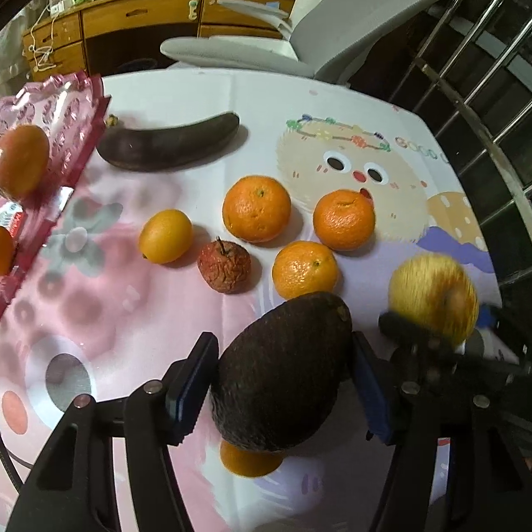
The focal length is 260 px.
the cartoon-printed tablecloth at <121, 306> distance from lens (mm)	144
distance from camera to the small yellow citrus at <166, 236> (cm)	14
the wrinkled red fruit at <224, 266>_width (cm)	3
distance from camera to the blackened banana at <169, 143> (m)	0.17
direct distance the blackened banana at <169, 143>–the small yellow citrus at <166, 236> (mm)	84
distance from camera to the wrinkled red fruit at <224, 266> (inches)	6
